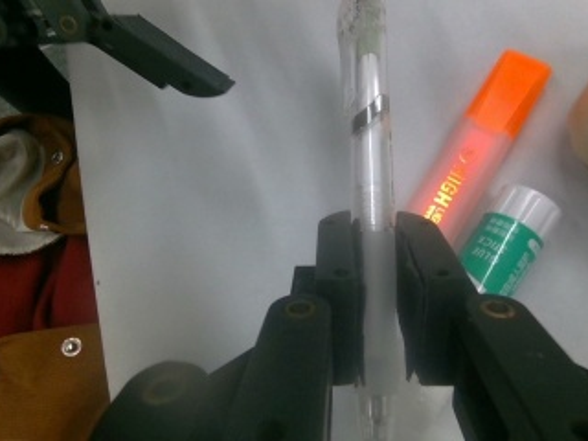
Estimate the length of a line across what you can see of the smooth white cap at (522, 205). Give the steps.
Real span ≈ 2.2 cm
Opposite edges: (500, 193), (555, 223)
Apparent span = √((555 − 500)² + (223 − 193)²) = 63 px
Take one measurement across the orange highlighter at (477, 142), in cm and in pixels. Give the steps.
Real span ≈ 2.4 cm
Opposite edges: (455, 131), (505, 158)
Apparent span = √((505 − 455)² + (158 − 131)²) = 57 px
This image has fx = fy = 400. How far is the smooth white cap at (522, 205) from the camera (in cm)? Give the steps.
Depth = focal length × real span / apparent span = 400 × 2.2 / 63 = 14.0 cm
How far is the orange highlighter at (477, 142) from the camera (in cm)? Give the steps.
Depth = focal length × real span / apparent span = 400 × 2.4 / 57 = 16.8 cm
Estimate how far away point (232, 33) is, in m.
0.219
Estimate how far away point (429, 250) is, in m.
0.083
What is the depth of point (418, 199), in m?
0.166
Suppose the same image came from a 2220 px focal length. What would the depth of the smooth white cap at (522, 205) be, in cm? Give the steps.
Depth = focal length × real span / apparent span = 2220 × 2.2 / 63 = 77.5 cm
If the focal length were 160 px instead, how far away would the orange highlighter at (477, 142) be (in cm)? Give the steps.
Depth = focal length × real span / apparent span = 160 × 2.4 / 57 = 6.7 cm
